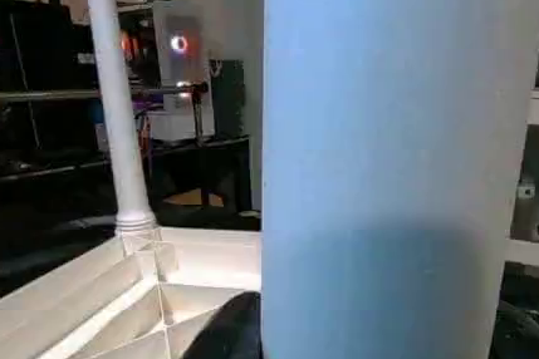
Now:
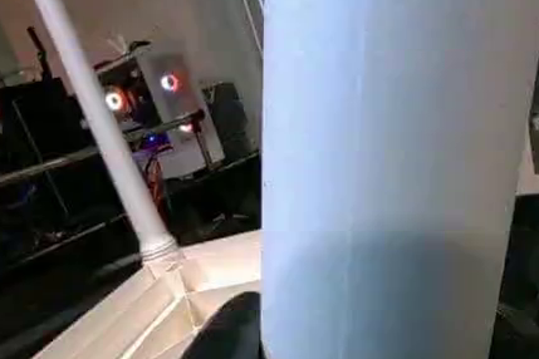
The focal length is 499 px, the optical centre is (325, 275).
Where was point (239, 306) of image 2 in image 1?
on the gripper
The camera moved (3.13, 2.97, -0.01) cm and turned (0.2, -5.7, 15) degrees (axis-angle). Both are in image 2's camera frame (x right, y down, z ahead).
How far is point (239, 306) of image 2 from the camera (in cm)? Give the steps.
Same point in image 1: it moves with the camera, so can't triangulate
Depth ≈ 9.4 cm
